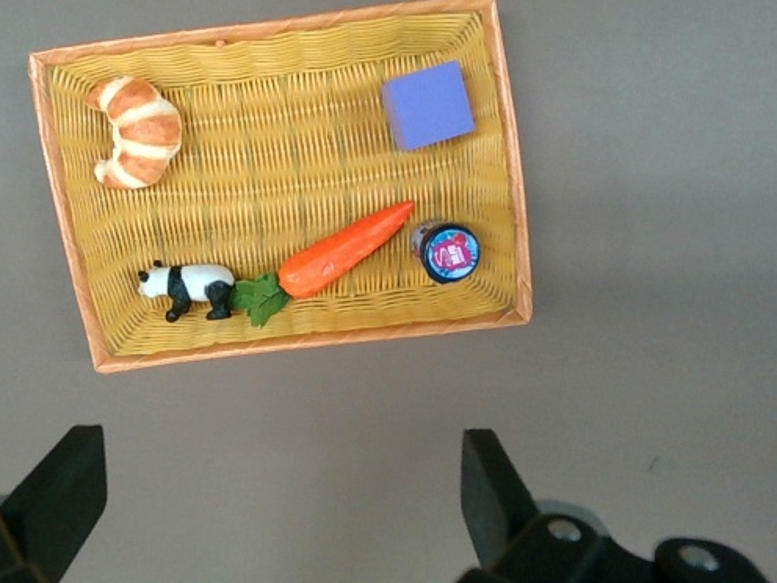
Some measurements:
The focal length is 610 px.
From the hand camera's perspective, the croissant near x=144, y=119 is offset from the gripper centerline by 130 mm up.
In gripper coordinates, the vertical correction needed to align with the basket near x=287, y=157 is 100 mm up.
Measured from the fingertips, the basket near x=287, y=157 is 434 mm away.
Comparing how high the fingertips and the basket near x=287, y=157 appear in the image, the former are lower.
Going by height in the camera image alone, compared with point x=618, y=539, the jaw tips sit higher.
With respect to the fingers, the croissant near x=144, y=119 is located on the left.
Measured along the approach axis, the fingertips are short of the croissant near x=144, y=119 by 371 mm.
